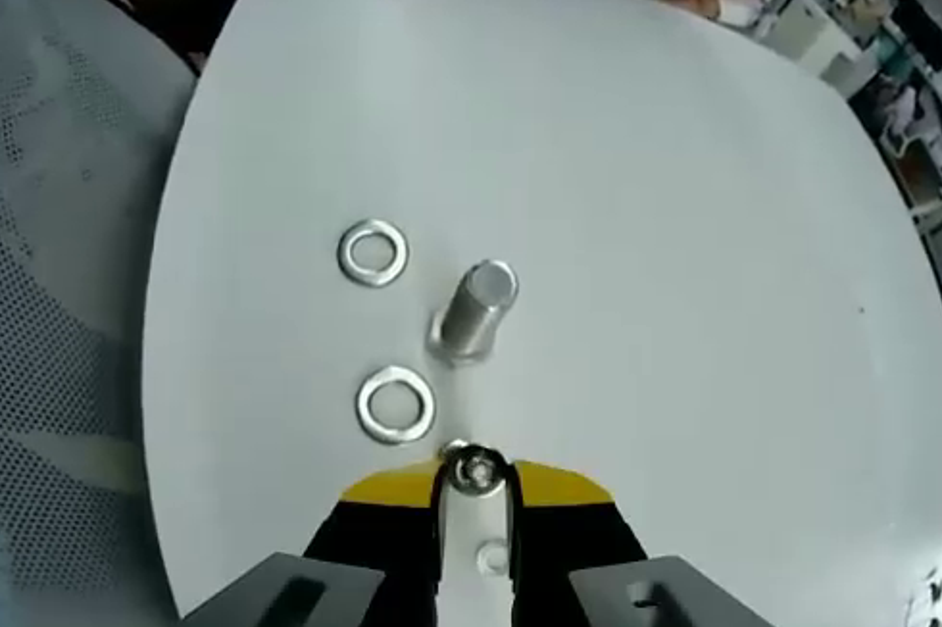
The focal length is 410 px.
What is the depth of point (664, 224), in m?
0.249
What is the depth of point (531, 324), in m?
0.204
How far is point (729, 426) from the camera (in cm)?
20.0
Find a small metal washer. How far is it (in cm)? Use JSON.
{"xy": [368, 227], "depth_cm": 20.8}
